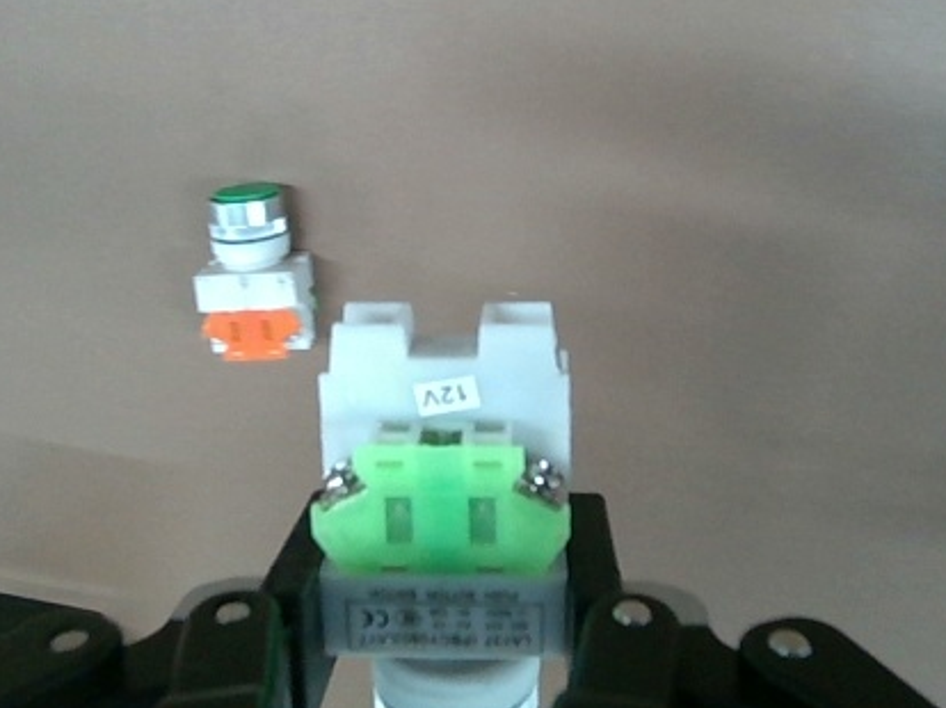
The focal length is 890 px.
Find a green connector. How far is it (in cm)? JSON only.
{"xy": [435, 508], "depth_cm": 13.1}
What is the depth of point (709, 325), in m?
0.358
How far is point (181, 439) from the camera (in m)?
0.373
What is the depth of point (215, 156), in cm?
34.0
